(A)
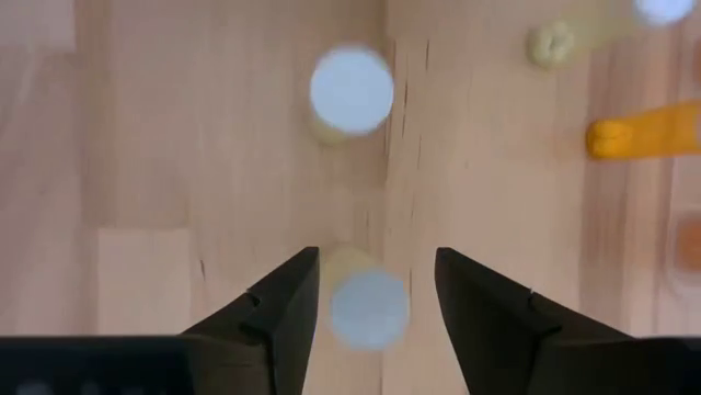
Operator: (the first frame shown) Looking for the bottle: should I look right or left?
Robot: right
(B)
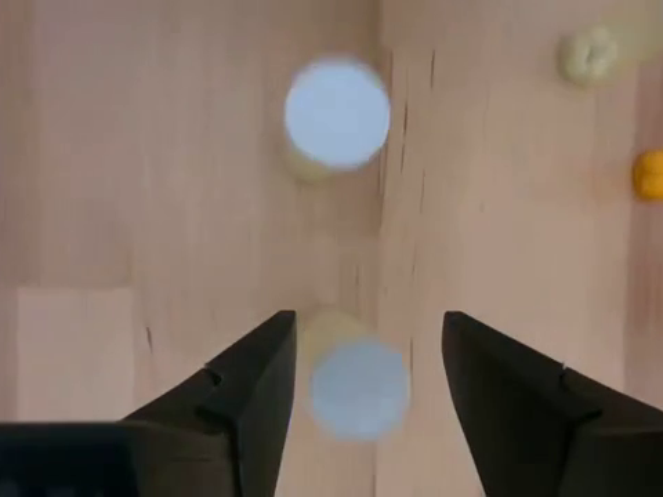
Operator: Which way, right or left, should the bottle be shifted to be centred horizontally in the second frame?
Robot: left
